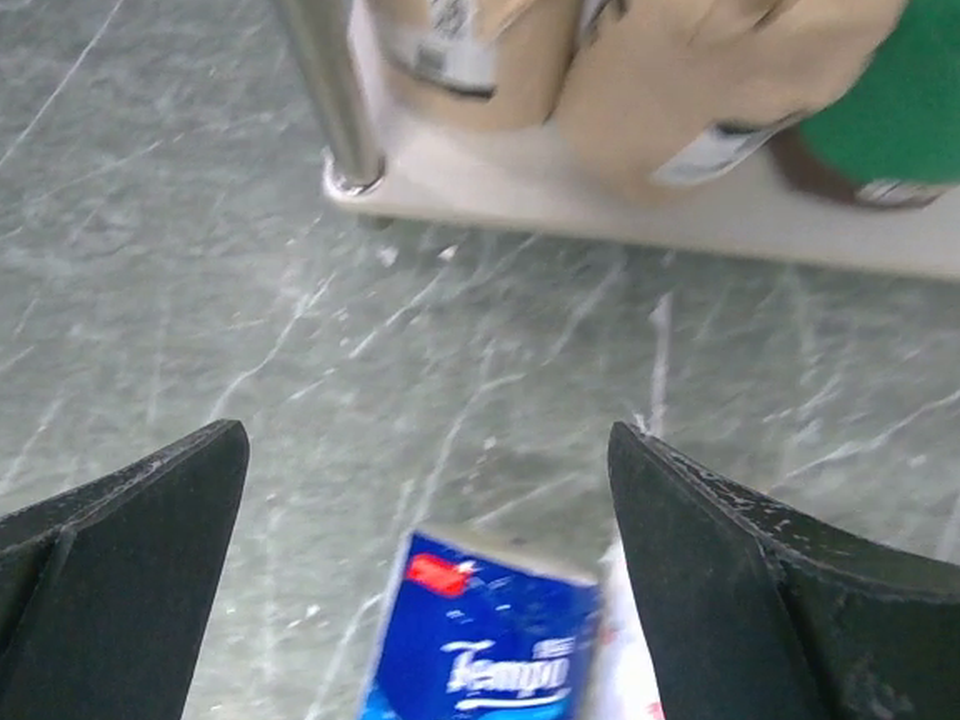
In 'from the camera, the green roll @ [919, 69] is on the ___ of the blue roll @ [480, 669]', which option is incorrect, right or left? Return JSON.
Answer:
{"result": "left"}
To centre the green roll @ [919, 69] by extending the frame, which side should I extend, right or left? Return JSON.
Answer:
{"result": "right"}
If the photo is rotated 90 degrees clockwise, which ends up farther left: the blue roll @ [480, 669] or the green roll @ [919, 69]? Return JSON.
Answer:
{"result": "the blue roll"}
